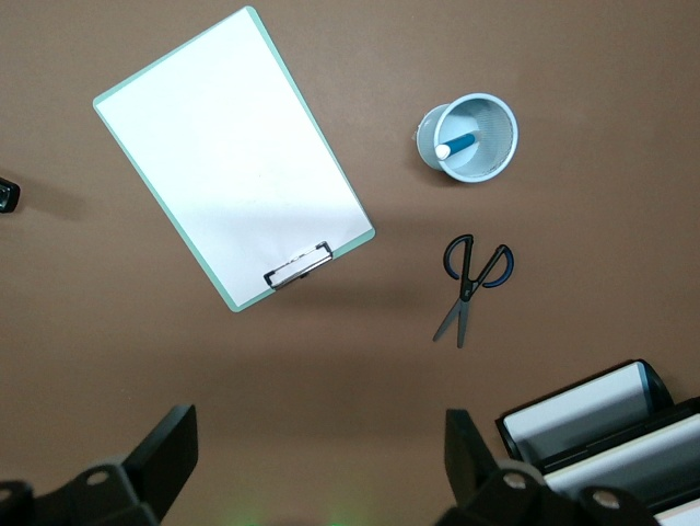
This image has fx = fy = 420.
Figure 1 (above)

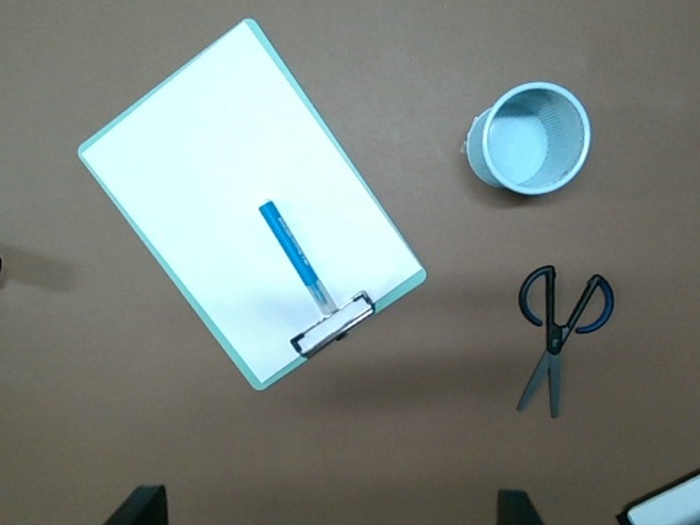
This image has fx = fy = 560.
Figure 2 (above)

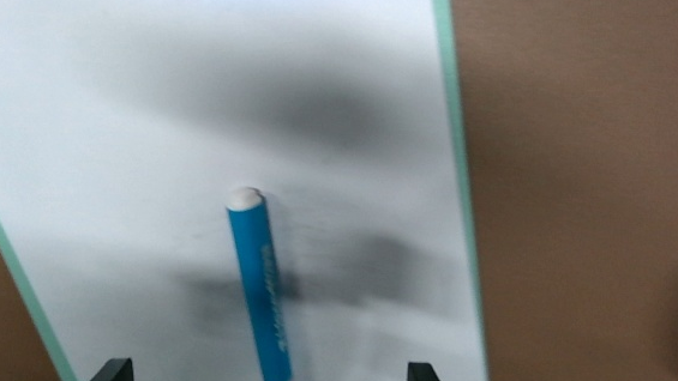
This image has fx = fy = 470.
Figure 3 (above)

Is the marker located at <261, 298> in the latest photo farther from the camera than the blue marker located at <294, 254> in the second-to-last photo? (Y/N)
N

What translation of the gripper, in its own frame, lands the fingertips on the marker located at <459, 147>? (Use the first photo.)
Right by 0.145 m, up by 0.161 m, forward by 0.371 m

